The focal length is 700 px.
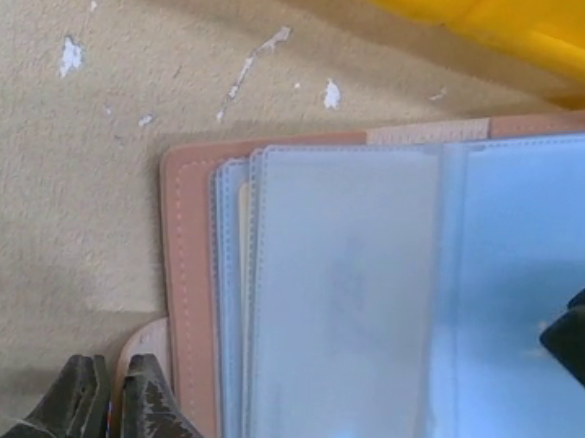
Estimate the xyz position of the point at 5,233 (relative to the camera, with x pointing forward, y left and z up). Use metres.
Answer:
(0.147, 0.063, -0.003)

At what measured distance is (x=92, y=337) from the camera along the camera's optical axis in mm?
161

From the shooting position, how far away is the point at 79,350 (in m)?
0.16

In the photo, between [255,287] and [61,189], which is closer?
[61,189]

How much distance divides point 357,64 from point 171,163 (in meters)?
0.06

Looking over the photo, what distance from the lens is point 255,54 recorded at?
17.8 cm

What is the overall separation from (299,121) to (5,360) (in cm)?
9.5

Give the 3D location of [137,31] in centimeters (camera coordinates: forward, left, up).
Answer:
(16.0, 3.6, 4.3)

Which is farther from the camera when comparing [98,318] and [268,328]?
[268,328]

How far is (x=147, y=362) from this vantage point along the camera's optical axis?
135mm

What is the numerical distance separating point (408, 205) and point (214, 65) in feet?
0.22

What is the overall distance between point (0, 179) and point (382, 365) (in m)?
0.12

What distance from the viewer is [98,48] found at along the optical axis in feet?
0.51

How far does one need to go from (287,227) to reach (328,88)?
1.53 inches

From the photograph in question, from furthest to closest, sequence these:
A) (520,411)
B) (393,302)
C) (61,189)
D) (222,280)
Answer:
(520,411), (393,302), (222,280), (61,189)

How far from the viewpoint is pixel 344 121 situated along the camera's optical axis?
195 millimetres

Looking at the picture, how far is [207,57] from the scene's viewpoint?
0.561 feet

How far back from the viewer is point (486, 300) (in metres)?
0.22

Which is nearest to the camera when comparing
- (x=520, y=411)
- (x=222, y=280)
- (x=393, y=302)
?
(x=222, y=280)

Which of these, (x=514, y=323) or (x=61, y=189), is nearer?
(x=61, y=189)

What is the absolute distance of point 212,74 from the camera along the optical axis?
0.564 ft

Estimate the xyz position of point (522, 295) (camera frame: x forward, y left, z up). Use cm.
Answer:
(22.0, -6.6, -2.3)

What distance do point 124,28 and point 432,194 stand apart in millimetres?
96
